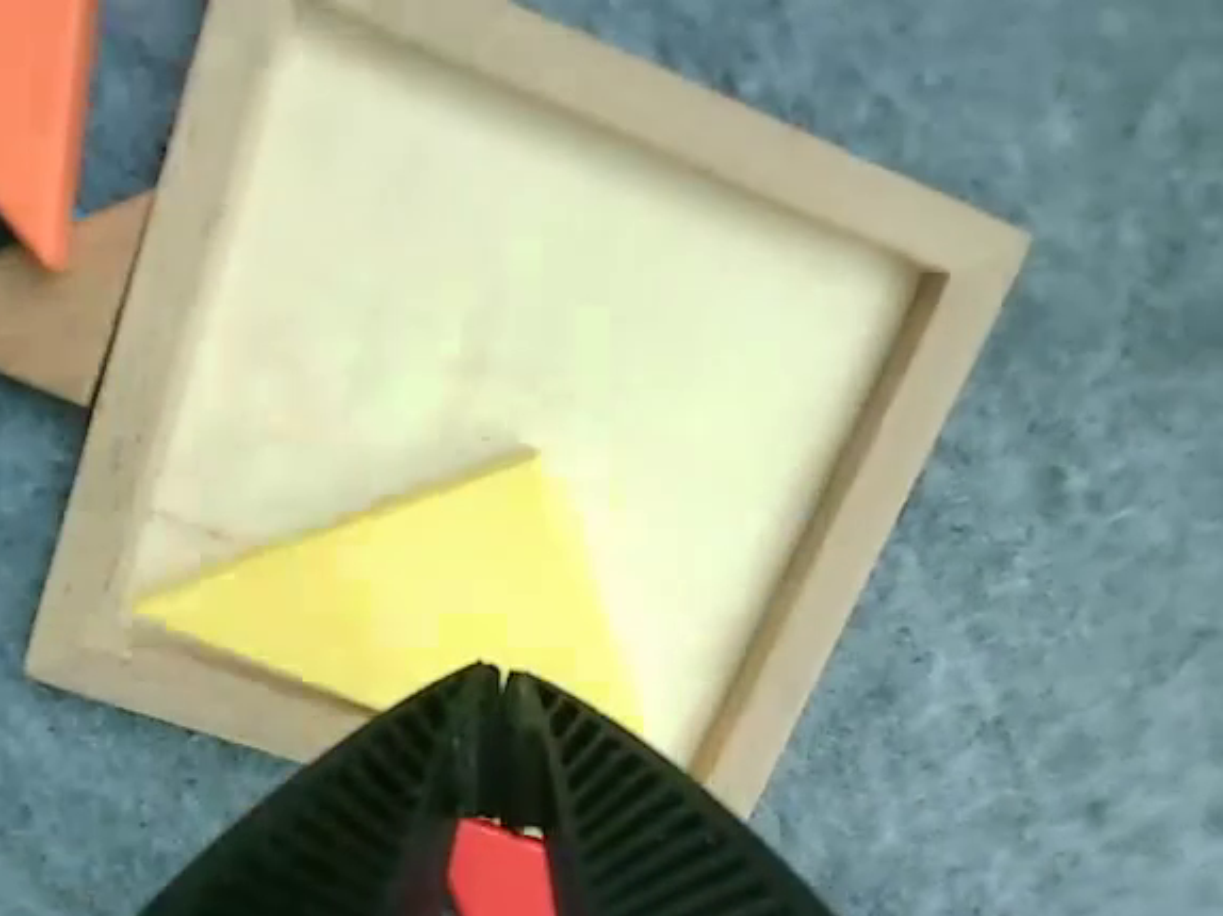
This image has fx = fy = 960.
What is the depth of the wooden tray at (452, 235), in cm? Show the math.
Real span: about 12.4 cm
Opposite edges: (128, 300), (891, 523)
Span in pixels = sqrt((891 - 128)^2 + (523 - 300)^2) = 795 px
Depth = focal length * real span / span in pixels = 960 * 12.4 / 795 = 15.0 cm
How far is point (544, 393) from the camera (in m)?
0.155
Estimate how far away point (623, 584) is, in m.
0.164
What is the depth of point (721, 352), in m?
0.155
